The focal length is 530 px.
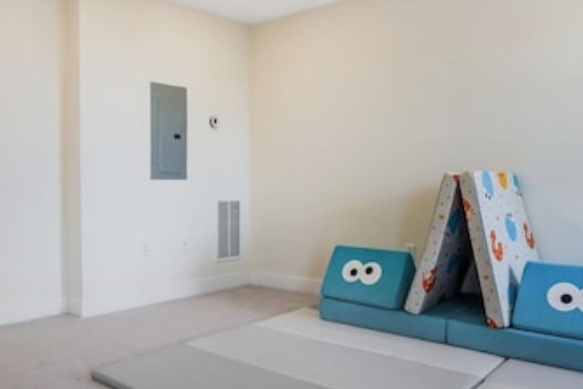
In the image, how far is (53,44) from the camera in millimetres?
3778

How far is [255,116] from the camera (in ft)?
17.2

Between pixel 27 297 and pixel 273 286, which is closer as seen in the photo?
pixel 27 297

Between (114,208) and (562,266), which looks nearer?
(562,266)

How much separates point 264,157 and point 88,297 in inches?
85.7

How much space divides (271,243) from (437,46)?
2261 millimetres

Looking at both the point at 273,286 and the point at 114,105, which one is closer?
the point at 114,105

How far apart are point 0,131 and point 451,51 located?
3.34m

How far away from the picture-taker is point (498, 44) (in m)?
4.00

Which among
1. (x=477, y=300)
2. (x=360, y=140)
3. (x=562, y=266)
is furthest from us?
(x=360, y=140)

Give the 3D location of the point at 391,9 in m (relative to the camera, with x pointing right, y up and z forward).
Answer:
(0.78, 1.49, 4.42)

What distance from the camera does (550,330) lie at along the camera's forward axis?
3.10 meters

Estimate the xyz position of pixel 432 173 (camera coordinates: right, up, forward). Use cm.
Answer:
(104, 16, 428)

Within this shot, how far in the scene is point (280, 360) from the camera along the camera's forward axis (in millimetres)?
2941

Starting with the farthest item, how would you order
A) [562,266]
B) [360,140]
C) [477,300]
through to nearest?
[360,140]
[477,300]
[562,266]

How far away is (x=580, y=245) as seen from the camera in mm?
3749

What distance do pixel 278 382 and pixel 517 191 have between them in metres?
2.21

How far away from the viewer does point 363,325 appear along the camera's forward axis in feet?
12.2

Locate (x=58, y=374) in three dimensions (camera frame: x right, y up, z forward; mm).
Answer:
(-1209, -934, 2626)

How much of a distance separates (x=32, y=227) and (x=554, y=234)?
3.58 m

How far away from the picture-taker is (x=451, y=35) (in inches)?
165

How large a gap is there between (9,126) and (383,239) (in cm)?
300

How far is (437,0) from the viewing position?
4226 mm
